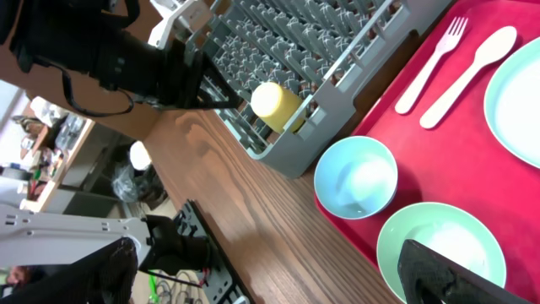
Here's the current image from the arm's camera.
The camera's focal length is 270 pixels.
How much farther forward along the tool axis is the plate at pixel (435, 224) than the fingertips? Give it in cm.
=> 19.6
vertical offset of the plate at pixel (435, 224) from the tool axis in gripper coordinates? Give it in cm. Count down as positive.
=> +14.9
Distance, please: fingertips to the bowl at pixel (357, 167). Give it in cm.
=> 35.9
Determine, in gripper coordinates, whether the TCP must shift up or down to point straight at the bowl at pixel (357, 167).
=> down
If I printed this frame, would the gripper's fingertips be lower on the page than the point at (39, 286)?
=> no
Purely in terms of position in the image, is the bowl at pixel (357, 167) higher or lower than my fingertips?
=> higher
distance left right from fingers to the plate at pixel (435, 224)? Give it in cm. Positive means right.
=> +20.6
